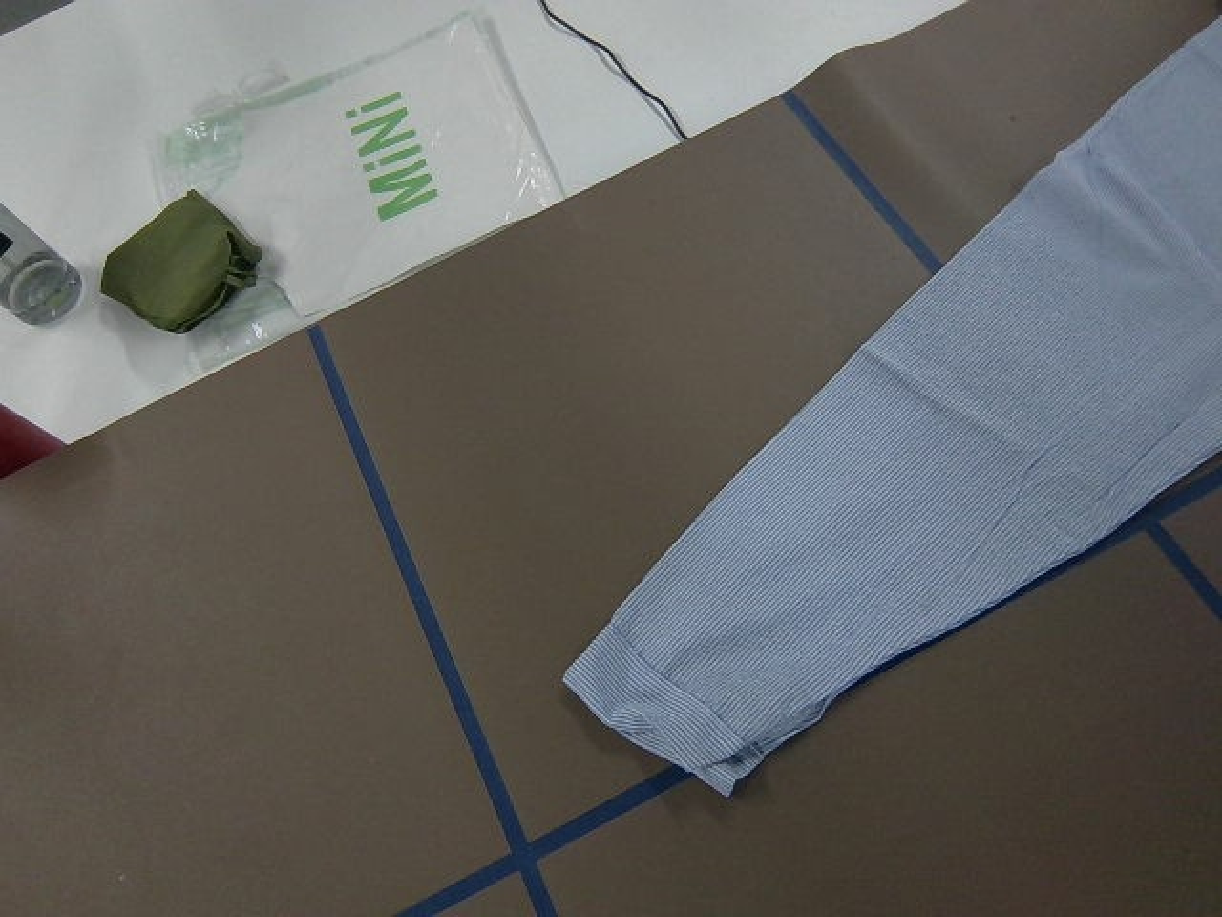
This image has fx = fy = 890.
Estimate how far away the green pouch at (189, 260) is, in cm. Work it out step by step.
True size ≈ 11.3 cm
Edges: (132, 309), (233, 225)
Size in pixels = sqrt((233 - 132)^2 + (309 - 225)^2) = 131 px
Depth = focal length * true size / size in pixels = 890 * 11.3 / 131 = 76.8 cm
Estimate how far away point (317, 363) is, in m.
0.640
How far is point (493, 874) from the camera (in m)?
0.482
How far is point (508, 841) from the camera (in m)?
0.488
